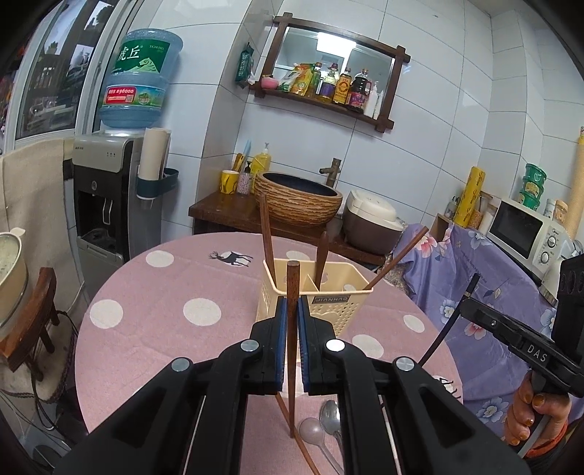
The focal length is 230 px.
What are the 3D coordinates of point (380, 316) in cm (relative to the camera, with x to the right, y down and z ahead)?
(20.8, 17.0, 48.4)

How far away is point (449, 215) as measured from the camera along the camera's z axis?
44.44 inches

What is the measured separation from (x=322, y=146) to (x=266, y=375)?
1184mm

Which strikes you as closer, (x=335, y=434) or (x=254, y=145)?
(x=335, y=434)

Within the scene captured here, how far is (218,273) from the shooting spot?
48.1 centimetres

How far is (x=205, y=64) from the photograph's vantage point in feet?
1.961

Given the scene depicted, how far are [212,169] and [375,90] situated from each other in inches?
35.11

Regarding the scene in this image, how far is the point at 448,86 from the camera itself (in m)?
0.846

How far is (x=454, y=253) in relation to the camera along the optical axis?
96.8cm

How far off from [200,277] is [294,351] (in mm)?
370

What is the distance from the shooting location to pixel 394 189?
1.168m

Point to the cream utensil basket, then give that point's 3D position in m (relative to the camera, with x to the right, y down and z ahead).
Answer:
(321, 311), at (0.037, 0.083, 0.272)

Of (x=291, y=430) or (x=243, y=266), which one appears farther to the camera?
(x=243, y=266)

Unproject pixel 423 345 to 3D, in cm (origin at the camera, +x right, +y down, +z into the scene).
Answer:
(30.1, 23.1, 41.3)

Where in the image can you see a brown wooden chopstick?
(292, 329)

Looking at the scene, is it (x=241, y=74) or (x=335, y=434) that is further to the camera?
(x=241, y=74)

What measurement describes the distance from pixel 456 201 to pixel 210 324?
56.40 inches

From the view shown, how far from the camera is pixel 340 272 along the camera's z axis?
13.30 inches

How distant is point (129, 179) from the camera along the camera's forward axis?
1.825 feet
